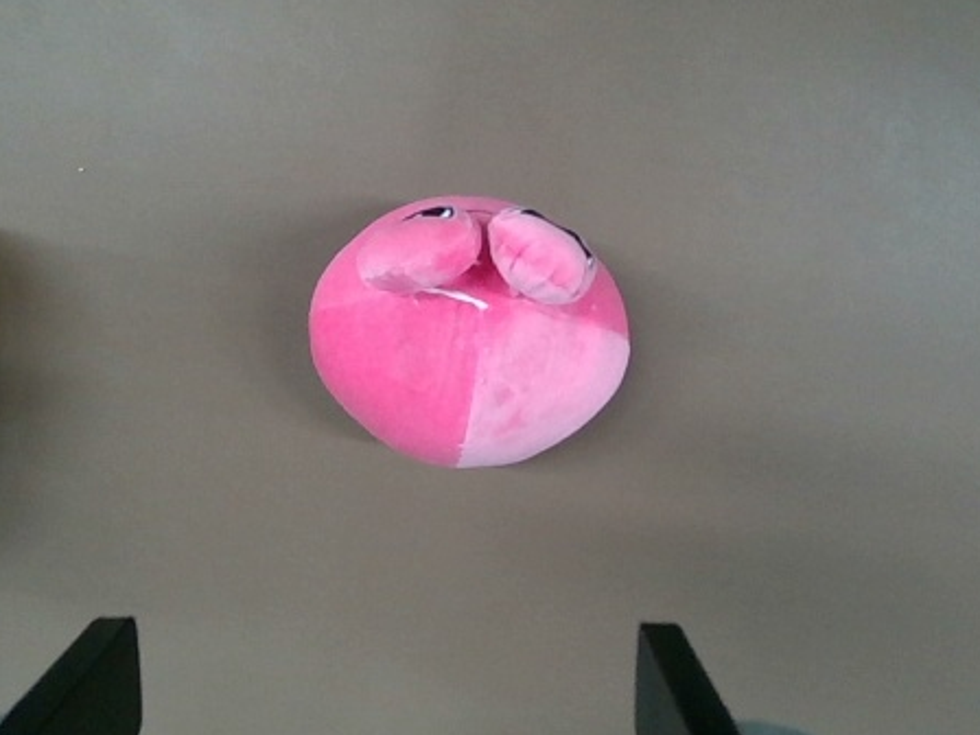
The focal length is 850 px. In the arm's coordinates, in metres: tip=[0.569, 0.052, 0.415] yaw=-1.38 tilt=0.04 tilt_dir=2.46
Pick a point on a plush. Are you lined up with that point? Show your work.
Plush: pixel (464, 322)
Going straight down, the gripper lands at: (445, 376)
Gap right in the picture ≈ 0.009 m
Gap up in the picture ≈ 0.028 m
Picture right, in the arm's axes = (cos(yaw), sin(yaw)) = (cos(-1.38), sin(-1.38)) = (0.190, -0.982)
Picture up, in the arm's axes = (-sin(yaw), cos(yaw)) = (0.982, 0.190)
Move = gap right * picture right + gap up * picture up = 0.009 * (0.190, -0.982) + 0.028 * (0.982, 0.190) = (0.029, -0.004) m
Target = tip + move = (0.569, 0.052) + (0.029, -0.004) = (0.598, 0.048) m
Distance to move = sqrt(0.029^2 + (-0.004)^2) = 0.029 m
Lined up (within 0.02 m)? 0.029 >= 0.02, so no
